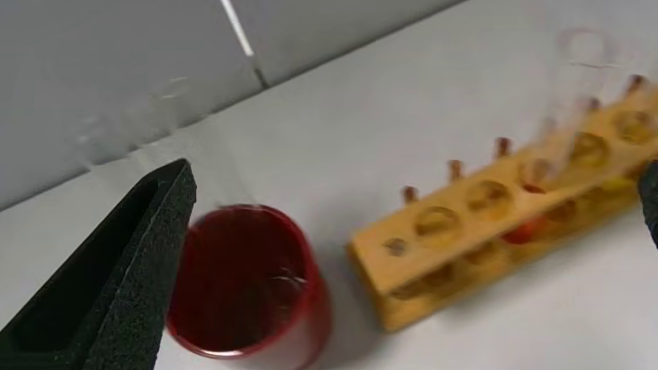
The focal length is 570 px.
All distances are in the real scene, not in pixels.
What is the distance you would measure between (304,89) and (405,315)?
0.664ft

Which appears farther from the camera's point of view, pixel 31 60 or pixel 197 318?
pixel 31 60

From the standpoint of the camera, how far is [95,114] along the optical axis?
421 millimetres

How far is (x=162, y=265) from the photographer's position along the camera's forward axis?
0.345 feet

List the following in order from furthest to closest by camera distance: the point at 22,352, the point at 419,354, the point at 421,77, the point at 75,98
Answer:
the point at 421,77 → the point at 75,98 → the point at 419,354 → the point at 22,352

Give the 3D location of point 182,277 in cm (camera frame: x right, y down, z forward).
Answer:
(-7.7, 4.9, 31.0)

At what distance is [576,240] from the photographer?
35.7 centimetres

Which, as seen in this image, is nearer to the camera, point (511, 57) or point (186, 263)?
point (186, 263)

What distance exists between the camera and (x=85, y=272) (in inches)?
3.56

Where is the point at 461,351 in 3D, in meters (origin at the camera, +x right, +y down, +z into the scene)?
(0.080, 0.101, 0.339)

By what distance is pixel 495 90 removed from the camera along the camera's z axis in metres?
0.423

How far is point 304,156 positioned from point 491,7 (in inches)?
7.77

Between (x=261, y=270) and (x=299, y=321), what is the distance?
0.264ft

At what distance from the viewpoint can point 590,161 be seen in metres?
0.292

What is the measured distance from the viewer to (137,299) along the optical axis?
3.64 inches

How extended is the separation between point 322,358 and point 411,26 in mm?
272

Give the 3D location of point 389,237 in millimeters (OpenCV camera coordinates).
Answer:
(31, 27, 288)

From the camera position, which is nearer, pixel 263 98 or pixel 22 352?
pixel 22 352

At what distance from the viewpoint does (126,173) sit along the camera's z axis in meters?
0.454

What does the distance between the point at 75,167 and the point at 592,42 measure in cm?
40.9

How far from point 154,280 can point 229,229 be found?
0.220 m

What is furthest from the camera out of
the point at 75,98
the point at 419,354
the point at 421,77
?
the point at 421,77

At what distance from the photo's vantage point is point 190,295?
315mm
